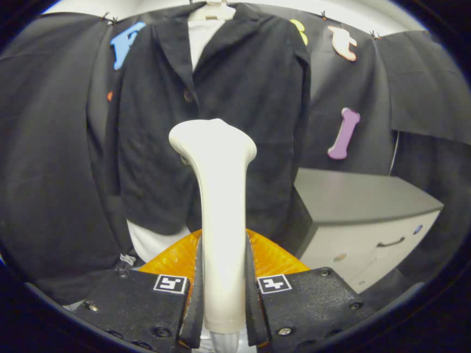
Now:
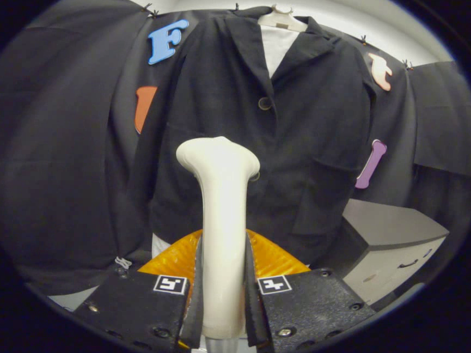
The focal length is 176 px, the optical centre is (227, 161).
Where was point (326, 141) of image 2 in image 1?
[252, 119]
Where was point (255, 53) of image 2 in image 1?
[180, 50]
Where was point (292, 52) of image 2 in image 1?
[211, 42]
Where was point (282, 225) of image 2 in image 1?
hidden
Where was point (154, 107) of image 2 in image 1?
[111, 112]
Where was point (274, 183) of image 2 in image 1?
hidden
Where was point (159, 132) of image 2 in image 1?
[116, 136]
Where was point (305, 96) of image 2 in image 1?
[226, 81]
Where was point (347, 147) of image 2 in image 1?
[276, 121]
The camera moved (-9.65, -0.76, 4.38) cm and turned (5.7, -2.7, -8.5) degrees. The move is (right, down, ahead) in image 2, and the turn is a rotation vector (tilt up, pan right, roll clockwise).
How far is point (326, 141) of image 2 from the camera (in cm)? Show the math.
Match in image 1: (252, 119)
Lens distortion: too large to triangulate
Estimated depth ≈ 25.3 cm
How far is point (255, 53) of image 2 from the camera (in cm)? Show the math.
Match in image 1: (180, 50)
Lens distortion: too large to triangulate
Estimated depth ≈ 25.7 cm
